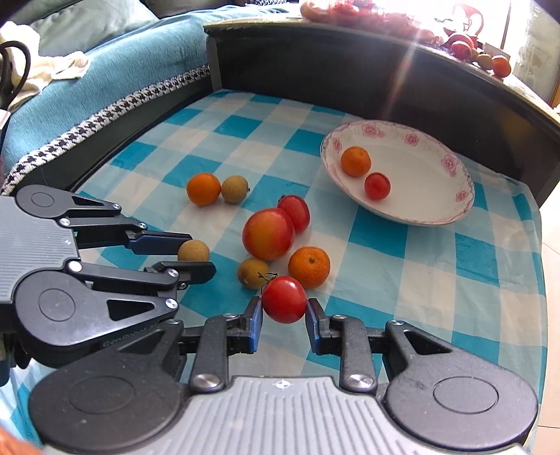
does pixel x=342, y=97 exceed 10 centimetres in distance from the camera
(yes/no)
yes
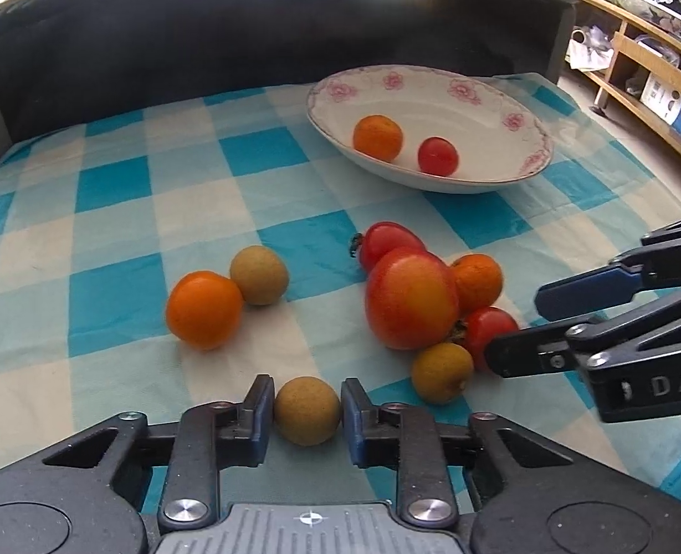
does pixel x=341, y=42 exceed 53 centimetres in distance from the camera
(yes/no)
no
